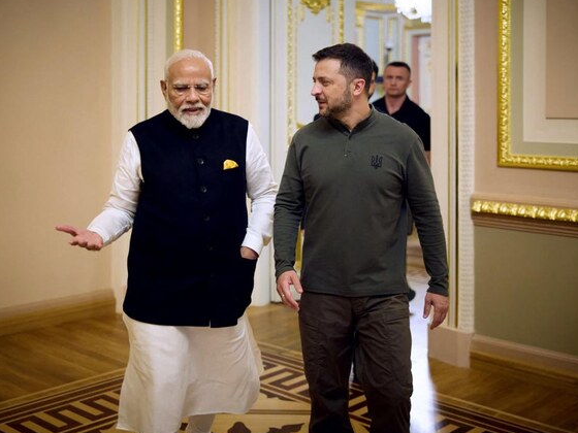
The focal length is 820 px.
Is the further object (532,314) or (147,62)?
(147,62)

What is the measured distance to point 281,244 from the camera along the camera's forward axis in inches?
106

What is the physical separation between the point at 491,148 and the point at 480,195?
25 centimetres

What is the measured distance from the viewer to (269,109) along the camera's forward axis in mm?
5752

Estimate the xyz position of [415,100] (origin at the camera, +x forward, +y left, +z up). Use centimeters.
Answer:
(1227, -188, 172)

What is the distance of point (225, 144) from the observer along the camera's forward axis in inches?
108

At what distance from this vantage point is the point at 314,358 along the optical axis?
267 cm

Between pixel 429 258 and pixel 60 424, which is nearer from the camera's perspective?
pixel 429 258

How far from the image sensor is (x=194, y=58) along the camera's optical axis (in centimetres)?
266

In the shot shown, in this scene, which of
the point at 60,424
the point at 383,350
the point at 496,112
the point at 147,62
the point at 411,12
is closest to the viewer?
the point at 383,350

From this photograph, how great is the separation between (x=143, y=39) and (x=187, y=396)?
3.27 meters

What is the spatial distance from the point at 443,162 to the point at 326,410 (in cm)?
212

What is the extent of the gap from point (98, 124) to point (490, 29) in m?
2.67

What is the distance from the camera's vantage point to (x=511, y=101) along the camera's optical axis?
416cm

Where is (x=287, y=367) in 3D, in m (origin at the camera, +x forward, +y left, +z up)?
(4.37, 0.01, -0.80)

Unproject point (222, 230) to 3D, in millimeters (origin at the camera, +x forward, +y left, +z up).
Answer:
(2717, 220, -46)

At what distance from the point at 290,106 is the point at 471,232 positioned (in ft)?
6.35

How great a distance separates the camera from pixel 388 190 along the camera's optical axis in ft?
8.53

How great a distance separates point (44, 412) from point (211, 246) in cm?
152

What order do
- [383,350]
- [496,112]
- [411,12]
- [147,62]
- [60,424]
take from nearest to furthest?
[383,350] < [60,424] < [496,112] < [147,62] < [411,12]

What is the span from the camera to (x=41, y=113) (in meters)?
5.19

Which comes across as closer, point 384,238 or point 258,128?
point 384,238

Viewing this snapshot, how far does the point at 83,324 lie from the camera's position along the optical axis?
5338 millimetres
